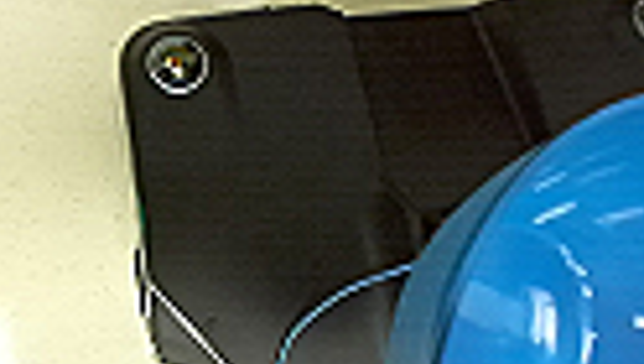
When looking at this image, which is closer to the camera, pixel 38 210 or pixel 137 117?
pixel 137 117

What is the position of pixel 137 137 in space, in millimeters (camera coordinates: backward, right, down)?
(-412, -163, -39)

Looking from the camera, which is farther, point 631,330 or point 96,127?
point 96,127

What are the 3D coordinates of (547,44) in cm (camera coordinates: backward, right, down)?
(-54.3, 25.3, -15.4)

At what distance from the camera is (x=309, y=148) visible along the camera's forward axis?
43.2cm

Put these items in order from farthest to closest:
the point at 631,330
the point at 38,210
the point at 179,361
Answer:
the point at 38,210 → the point at 179,361 → the point at 631,330

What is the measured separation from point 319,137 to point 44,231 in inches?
18.30

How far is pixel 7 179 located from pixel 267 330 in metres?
0.501

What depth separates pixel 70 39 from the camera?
2.307ft

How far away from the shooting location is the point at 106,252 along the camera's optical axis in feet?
2.187

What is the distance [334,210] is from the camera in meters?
0.419

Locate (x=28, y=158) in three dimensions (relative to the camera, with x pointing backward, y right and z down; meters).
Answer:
(-0.666, -0.423, -0.034)

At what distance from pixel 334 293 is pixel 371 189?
0.098 metres

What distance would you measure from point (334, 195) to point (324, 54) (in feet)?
0.460

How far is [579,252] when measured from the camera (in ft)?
0.617

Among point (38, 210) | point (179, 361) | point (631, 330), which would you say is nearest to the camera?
point (631, 330)

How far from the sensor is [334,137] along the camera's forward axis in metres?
0.438

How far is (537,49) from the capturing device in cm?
54.0

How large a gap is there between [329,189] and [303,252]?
0.061 metres

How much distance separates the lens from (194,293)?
1.281ft

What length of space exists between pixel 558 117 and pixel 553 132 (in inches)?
0.81

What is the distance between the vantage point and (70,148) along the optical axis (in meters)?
0.678

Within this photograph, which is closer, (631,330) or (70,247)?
(631,330)
